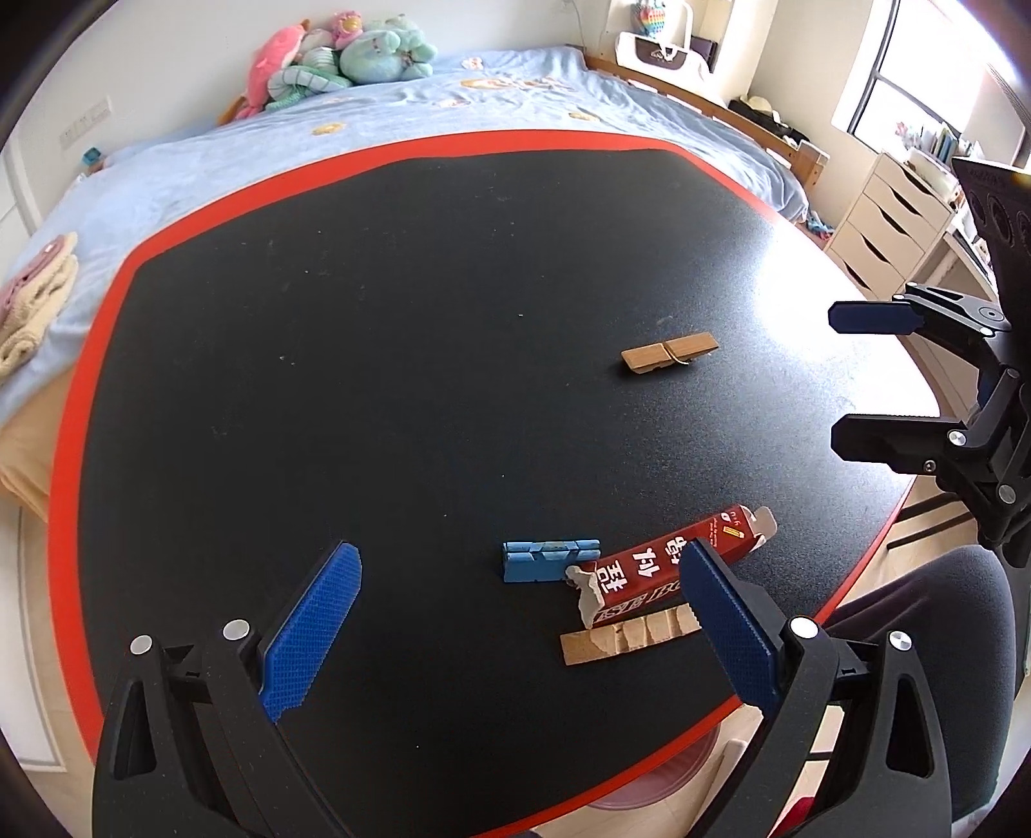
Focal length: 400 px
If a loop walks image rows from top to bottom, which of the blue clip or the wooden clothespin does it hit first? the wooden clothespin
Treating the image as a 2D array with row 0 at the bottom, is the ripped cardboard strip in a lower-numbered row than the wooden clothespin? yes
